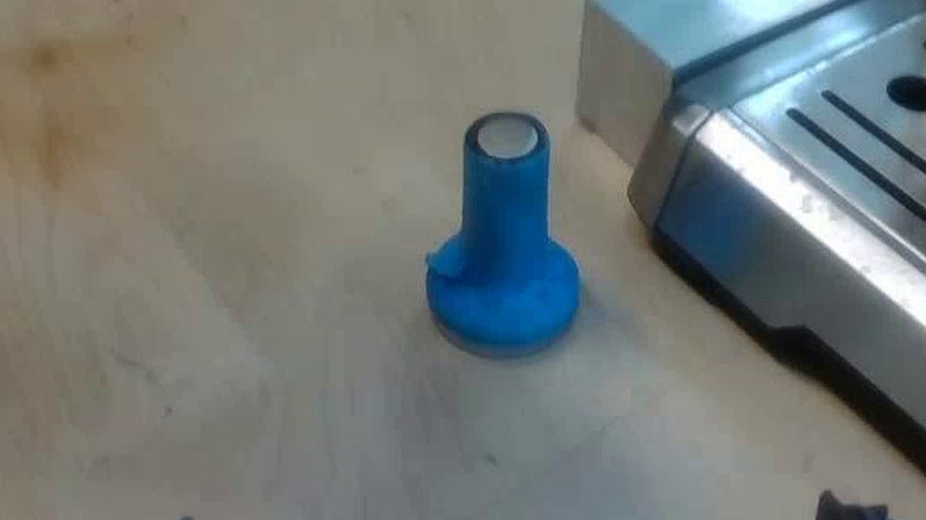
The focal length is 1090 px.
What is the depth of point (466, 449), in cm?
33.3
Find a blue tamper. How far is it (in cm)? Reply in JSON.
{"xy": [500, 278], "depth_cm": 34.3}
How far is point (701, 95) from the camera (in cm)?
35.4
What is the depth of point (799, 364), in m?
0.357
